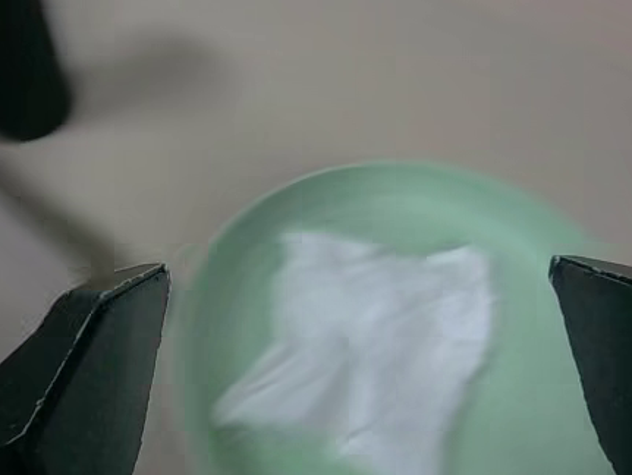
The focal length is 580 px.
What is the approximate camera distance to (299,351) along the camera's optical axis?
0.25 metres

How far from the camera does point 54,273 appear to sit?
277mm

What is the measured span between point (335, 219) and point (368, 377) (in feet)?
0.28

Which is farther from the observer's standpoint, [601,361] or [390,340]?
[390,340]

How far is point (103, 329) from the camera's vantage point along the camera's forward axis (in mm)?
73

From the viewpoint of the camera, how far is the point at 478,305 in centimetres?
26.4

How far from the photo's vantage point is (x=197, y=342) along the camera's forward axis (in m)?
0.24

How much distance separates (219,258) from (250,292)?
0.02m

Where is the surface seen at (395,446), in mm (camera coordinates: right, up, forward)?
(30, -81, 226)

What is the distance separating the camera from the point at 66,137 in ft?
1.12

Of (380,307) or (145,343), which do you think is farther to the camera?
(380,307)

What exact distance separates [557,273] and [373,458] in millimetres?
145

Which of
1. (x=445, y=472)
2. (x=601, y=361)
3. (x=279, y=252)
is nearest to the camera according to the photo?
(x=601, y=361)

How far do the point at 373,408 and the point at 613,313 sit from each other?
15.9cm

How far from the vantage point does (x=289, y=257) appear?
0.905 ft

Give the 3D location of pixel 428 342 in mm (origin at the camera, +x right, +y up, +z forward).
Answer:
(48, -45, 250)

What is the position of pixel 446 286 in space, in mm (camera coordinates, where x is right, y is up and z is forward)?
(59, -22, 265)

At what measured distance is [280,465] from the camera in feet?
0.72

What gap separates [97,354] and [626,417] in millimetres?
72

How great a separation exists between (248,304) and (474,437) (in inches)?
4.23

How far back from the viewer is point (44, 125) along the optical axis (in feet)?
1.09

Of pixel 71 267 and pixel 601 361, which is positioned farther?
pixel 71 267

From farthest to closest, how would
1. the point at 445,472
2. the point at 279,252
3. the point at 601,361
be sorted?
the point at 279,252, the point at 445,472, the point at 601,361
